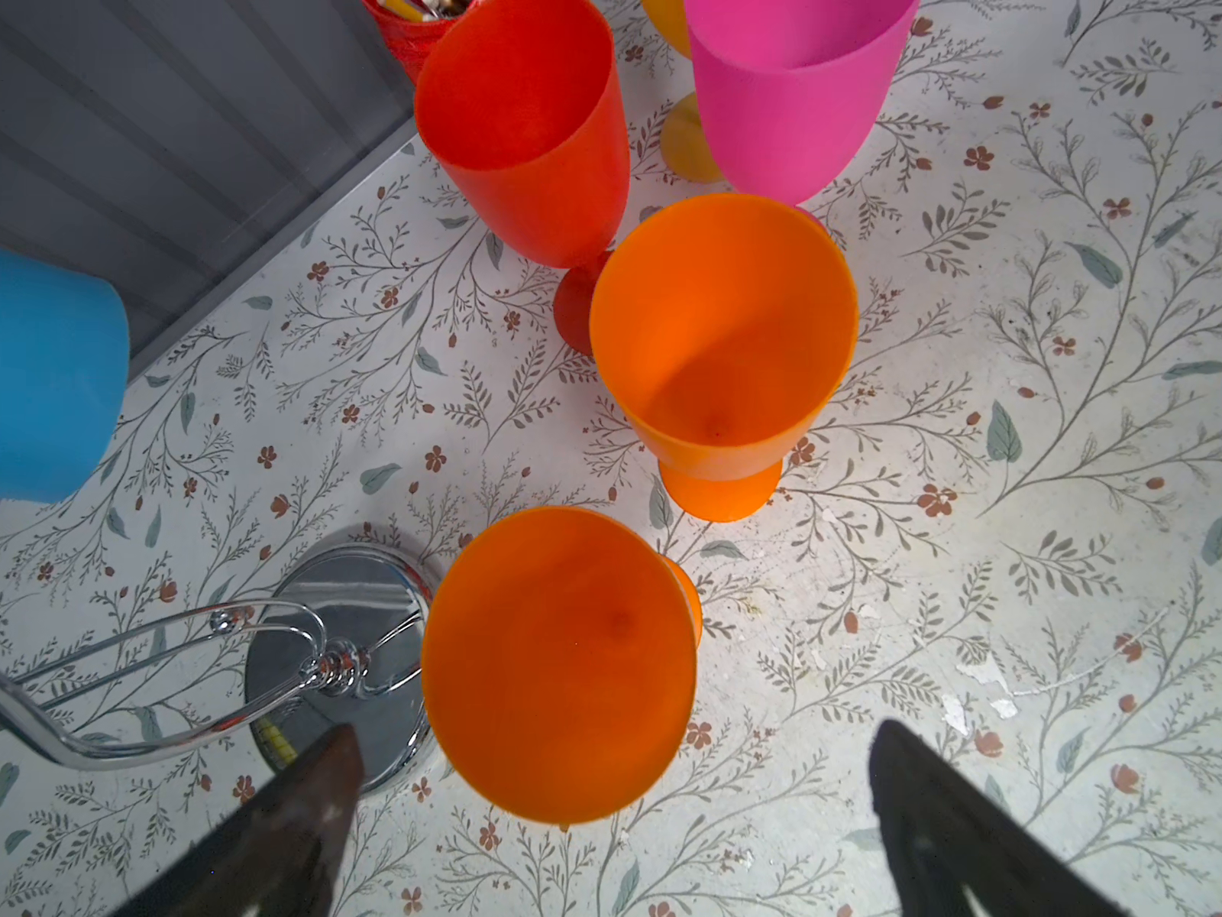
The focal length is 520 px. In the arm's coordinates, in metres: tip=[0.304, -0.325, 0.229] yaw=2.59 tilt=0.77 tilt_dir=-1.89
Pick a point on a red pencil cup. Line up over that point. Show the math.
Red pencil cup: pixel (411, 40)
Going straight down, the gripper lands at: (657, 700)
Offset right in the image ≈ -0.111 m
Offset up in the image ≈ 0.277 m
Image right, in the arm's axes = (cos(yaw), sin(yaw)) = (cos(2.59), sin(2.59)) = (-0.852, 0.524)
Image up, in the arm's axes = (-sin(yaw), cos(yaw)) = (-0.524, -0.852)
Move = offset right × image right + offset up × image up = -0.111 × (-0.852, 0.524) + 0.277 × (-0.524, -0.852) = (-0.051, -0.294) m
Target = tip + move = (0.304, -0.325) + (-0.051, -0.294) = (0.253, -0.619) m
Distance to move = √((-0.051)² + (-0.294)²) = 0.298 m
Lined up before the move (within 0.02 m)? 0.298 ≥ 0.02, so no
